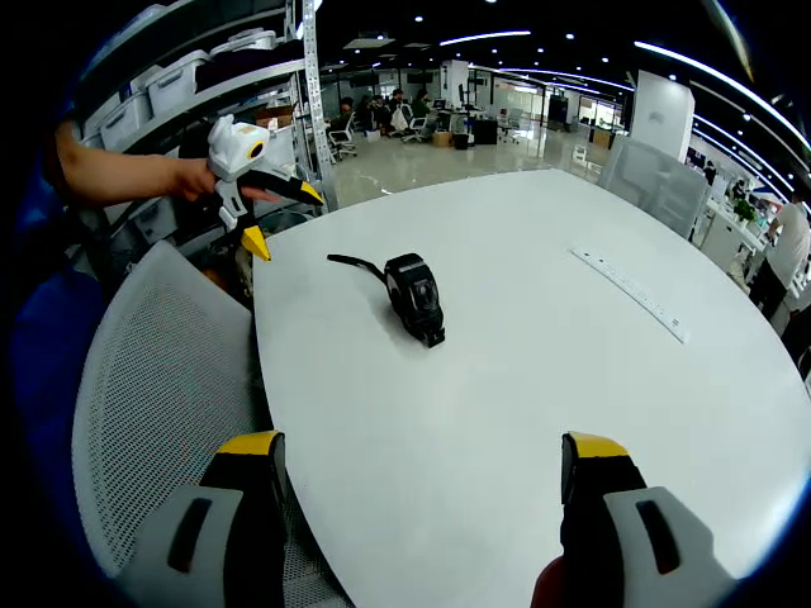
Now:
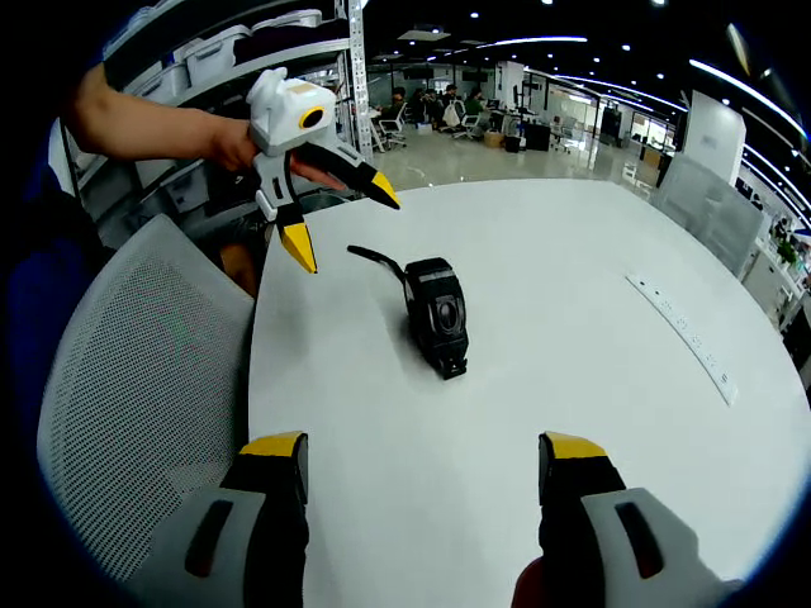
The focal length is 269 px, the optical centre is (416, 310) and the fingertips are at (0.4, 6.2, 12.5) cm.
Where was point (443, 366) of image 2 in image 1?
[426, 337]
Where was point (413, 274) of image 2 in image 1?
[394, 267]
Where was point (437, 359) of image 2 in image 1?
[421, 331]
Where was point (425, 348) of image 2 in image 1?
[409, 325]
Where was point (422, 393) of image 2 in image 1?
[410, 360]
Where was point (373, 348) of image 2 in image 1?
[363, 333]
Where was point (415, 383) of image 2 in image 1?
[403, 352]
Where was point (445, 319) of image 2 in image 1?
[423, 298]
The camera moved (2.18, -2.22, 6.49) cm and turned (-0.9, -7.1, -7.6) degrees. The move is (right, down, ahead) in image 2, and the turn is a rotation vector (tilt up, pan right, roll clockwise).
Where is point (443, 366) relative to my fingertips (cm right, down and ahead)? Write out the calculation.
In image 1: (426, 337)
Lens distortion: small
Corrected for the turn = (426, 337) rotated by (0.9, 7.1, 7.6) degrees = (456, 336)
Parallax in y = 336 − 366 = -30 px
Pixels from centre = 336 − 310 = 26 px
Depth = (focal length × move down − pixels from centre × move ahead) / parallax = (269 × (-2.22) − 26 × 6.49) / (-30) = (-597.18 − 168.74) / (-30) = -765.92 / (-30) = 25.5 cm
Right of the camera ≈ 2.7 cm
Down from the camera ≈ 5.4 cm
Offset = (right, down, depth) − fingertips = (2.7, 5.4, 25.5) − (0.4, 6.2, 12.5) = (2.3, -0.8, 13.0) cm
If I closed now, would that point be between the fingertips? no
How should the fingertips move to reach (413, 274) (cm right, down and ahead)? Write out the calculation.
In image 1: (394, 267)
Lens distortion: small
Corrected for the turn = (394, 267) rotated by (0.9, 7.1, 7.6) degrees = (433, 262)
Parallax in x = 433 − 413 = 20 px
Pixels from centre = 433 − 416 = 17 px
Depth = (focal length × move right − pixels from centre × move ahead) / parallax = (269 × 2.18 − 17 × 6.49) / 20 = (586.42 − 110.33) / 20 = 476.09 / 20 = 23.8 cm
Right of the camera = (x − centre x) × depth / focal length = (413 − 416) × 23.8 / 269 = -0.3 cm
Down from the camera = (y − centre y) × depth / focal length = (274 − 310) × 23.8 / 269 = -3.2 cm
Offset = (right, down, depth) − fingertips = (-0.3, -3.2, 23.8) − (0.4, 6.2, 12.5) = (-0.7, -9.4, 11.3) cm
If I closed now, would that point be between the fingertips? no
